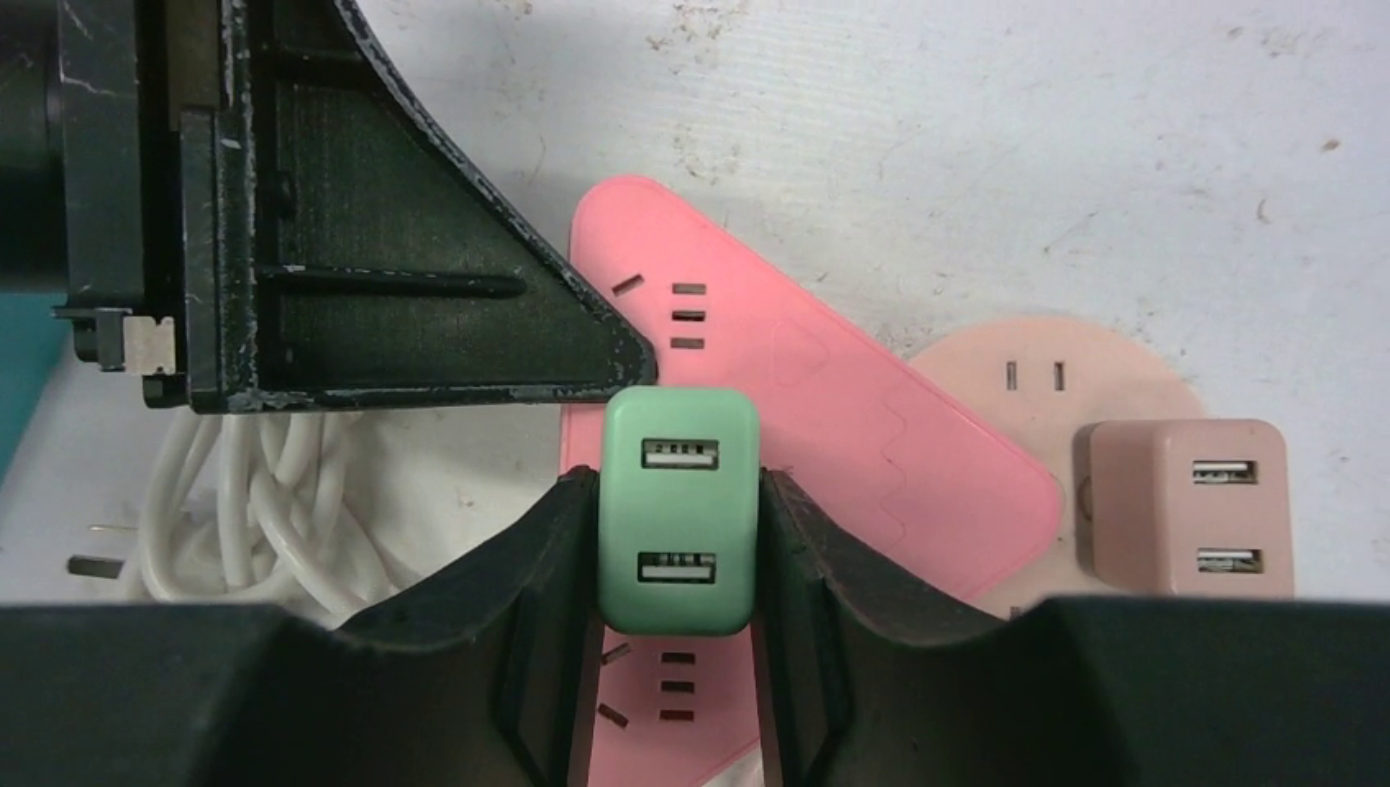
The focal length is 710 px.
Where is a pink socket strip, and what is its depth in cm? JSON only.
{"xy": [910, 471], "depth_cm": 16.1}
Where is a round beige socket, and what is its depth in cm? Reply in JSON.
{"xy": [1049, 376], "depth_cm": 19.4}
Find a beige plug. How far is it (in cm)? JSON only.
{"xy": [1189, 476], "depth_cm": 15.0}
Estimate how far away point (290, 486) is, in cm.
21.3
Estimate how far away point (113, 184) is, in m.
0.110
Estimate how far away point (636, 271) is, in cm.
16.3
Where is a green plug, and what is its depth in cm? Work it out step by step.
Location: (677, 479)
Endpoints: (674, 634), (682, 388)
Apparent size = sqrt((682 - 674)^2 + (634 - 388)^2) = 246 px
True size: about 3.9 cm
Distance from the camera = focal length * true size / apparent size = 710 * 3.9 / 246 = 11.3 cm
